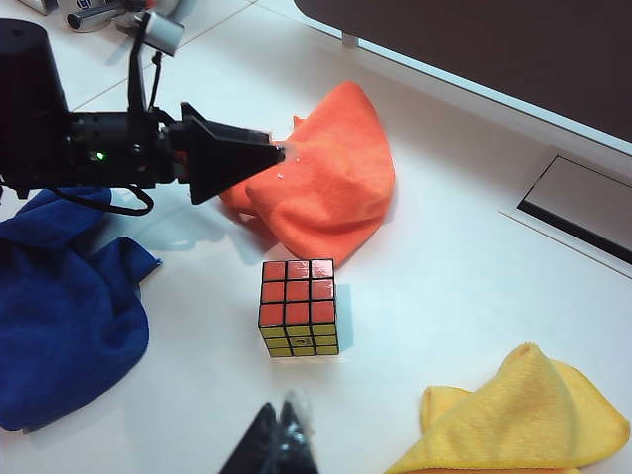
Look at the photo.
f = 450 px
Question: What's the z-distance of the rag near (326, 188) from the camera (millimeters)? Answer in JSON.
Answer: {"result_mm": 424}

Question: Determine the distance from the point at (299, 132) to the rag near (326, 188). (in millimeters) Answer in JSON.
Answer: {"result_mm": 115}

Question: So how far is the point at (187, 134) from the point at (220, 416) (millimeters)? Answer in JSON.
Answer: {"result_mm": 214}

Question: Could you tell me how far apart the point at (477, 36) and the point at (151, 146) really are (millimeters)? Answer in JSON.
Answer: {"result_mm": 370}

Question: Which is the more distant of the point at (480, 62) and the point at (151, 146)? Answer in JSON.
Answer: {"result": "point at (480, 62)"}

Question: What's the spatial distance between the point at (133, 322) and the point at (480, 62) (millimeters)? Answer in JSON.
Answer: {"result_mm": 453}

